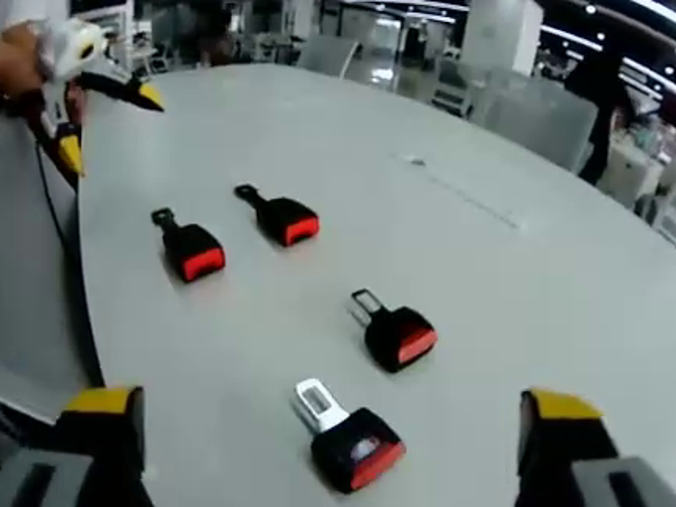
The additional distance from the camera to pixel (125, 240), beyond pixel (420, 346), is 7.4 centimeters.
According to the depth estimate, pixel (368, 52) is 508.9 centimeters from the camera.
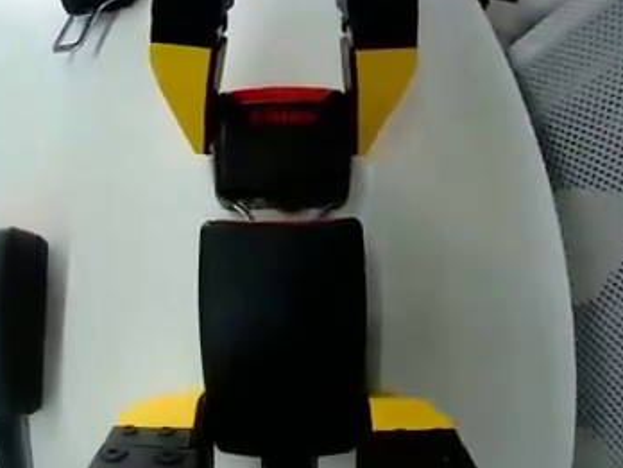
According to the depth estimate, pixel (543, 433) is 12.4 centimeters from the camera.
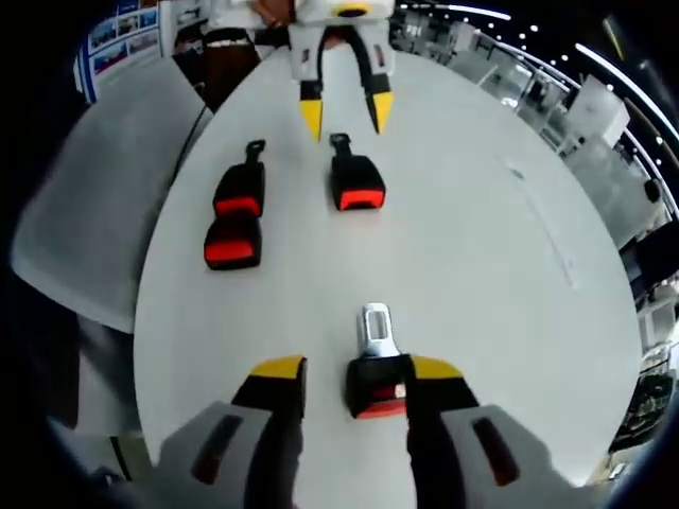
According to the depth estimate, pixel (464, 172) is 29.6 centimeters from the camera.
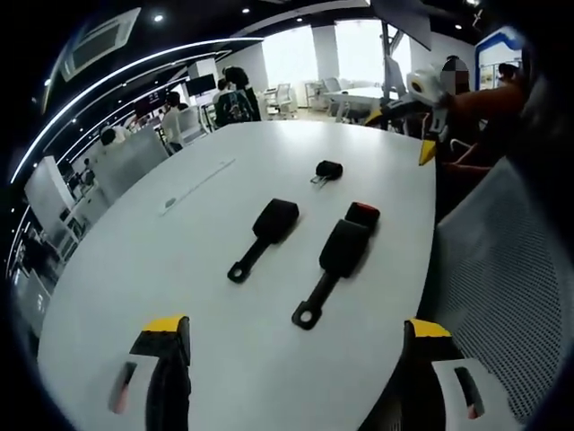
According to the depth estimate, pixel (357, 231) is 24.4 centimeters from the camera.
